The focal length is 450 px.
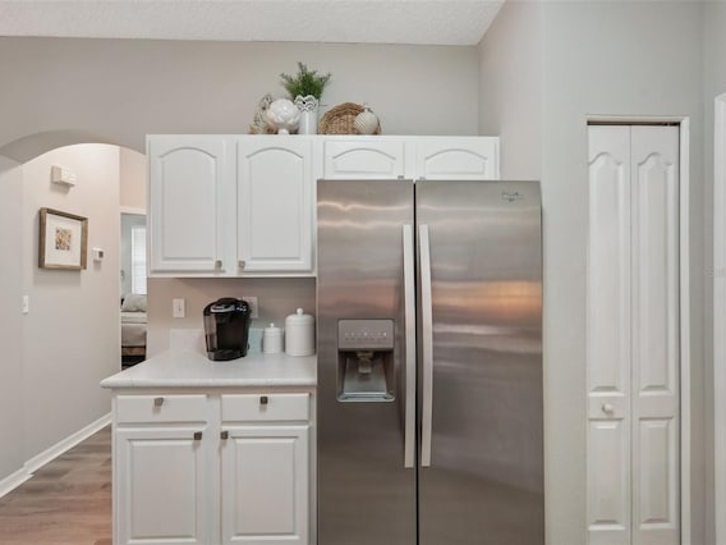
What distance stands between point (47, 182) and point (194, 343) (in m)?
1.82

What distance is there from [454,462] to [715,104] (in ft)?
6.01

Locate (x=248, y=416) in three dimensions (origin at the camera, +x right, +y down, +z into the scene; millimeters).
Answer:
(-522, 654, 2012)

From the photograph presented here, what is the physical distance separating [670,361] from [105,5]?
3.27 meters

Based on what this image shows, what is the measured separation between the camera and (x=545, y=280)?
192 cm

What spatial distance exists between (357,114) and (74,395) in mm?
3199

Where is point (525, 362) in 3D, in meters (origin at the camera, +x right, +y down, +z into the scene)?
(0.68, 0.38, 1.89)

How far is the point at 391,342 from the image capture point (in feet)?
6.06

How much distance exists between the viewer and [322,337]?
6.08 feet

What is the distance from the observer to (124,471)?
1966mm

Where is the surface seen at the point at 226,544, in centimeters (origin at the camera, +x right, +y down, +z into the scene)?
(-62, 124, 201)

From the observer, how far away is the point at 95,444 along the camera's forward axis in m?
3.54

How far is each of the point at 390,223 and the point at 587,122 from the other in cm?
96

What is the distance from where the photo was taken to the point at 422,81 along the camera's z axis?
9.25 feet

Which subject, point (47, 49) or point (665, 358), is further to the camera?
point (47, 49)

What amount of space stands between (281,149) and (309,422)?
1400 mm

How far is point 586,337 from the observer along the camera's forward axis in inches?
75.8

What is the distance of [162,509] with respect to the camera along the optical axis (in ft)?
6.52

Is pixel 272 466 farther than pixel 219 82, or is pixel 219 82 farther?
pixel 219 82

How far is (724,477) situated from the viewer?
190 centimetres
